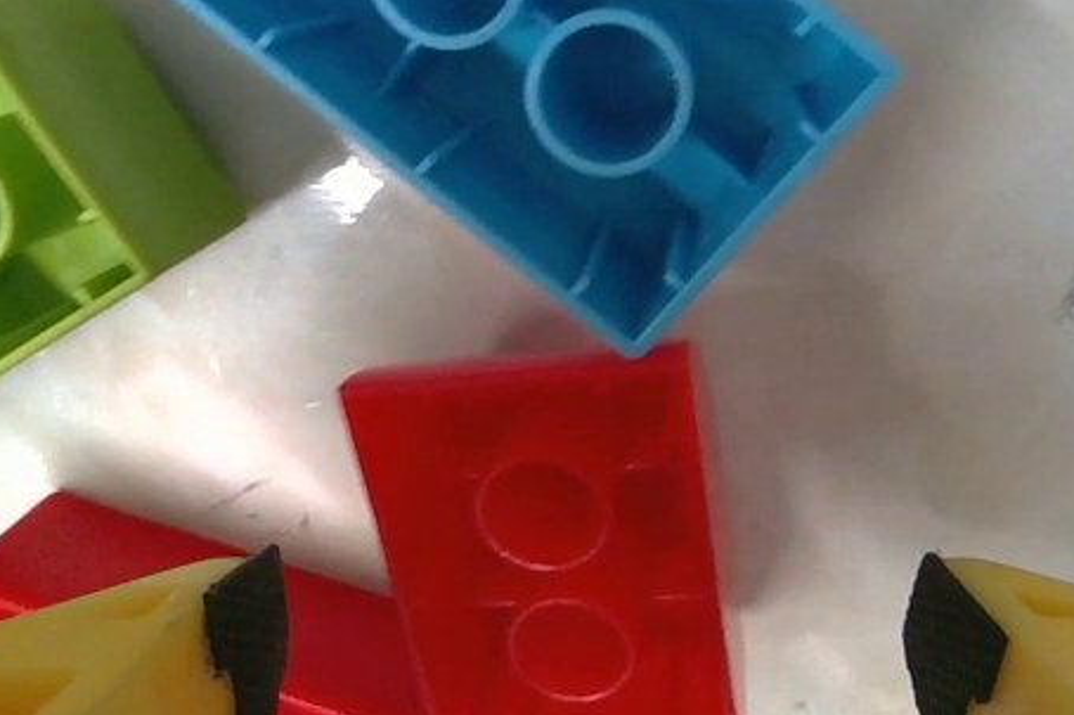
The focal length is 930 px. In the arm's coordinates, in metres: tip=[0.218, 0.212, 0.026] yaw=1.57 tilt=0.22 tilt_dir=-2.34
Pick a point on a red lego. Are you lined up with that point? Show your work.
Red lego: pixel (552, 564)
Where the gripper would land: (593, 605)
Gap right in the image ≈ -0.003 m
Gap up in the image ≈ 0.006 m
Image right, in the arm's axes = (cos(yaw), sin(yaw)) = (cos(1.57), sin(1.57)) = (0.001, 1.000)
Image up, in the arm's axes = (-sin(yaw), cos(yaw)) = (-1.000, 0.001)
Move = gap right * image right + gap up * image up = -0.003 * (0.001, 1.000) + 0.006 * (-1.000, 0.001) = (-0.006, -0.003) m
Goal = tip + move = (0.218, 0.212) + (-0.006, -0.003) = (0.212, 0.209) m
Length of the move = sqrt((-0.006)^2 + (-0.003)^2) = 0.007 m
Lined up (within 0.02 m)? 0.007 < 0.02, so yes
